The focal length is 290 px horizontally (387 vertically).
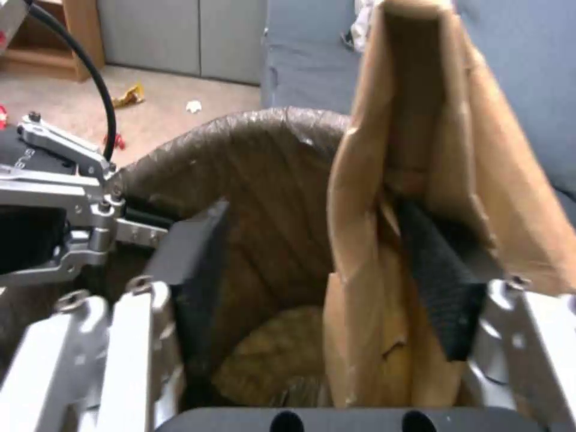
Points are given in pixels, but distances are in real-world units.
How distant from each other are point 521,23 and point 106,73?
6.051 ft

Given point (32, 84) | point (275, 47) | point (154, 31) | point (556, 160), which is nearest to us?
point (556, 160)

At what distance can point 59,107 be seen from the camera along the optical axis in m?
1.268

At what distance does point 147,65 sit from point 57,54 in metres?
0.426

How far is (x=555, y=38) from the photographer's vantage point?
2.063 ft

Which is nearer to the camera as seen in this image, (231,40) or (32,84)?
(32,84)

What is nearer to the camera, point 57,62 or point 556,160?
point 556,160

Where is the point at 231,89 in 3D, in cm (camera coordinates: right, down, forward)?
(-35.0, -56.8, 176.2)

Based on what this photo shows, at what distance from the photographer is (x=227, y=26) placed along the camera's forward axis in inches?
66.58

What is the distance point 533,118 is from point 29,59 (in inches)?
81.02

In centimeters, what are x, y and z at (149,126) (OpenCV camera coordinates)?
(-60.8, -28.7, 126.6)

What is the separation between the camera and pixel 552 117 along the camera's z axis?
24.66 inches

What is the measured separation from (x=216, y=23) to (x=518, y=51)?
4.841 ft

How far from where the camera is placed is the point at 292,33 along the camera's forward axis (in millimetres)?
1563

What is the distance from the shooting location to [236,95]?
67.12 inches

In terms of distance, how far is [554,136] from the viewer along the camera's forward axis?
0.622m

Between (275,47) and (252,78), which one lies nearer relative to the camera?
(275,47)

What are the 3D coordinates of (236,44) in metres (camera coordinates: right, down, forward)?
(-0.314, -0.763, 1.740)

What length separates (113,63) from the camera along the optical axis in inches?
67.83

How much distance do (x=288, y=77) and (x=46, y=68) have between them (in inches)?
54.48

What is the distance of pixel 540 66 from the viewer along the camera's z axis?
651mm

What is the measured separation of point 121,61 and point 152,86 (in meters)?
0.313

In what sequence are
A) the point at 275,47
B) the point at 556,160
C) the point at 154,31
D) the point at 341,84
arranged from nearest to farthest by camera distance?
the point at 556,160 → the point at 341,84 → the point at 275,47 → the point at 154,31
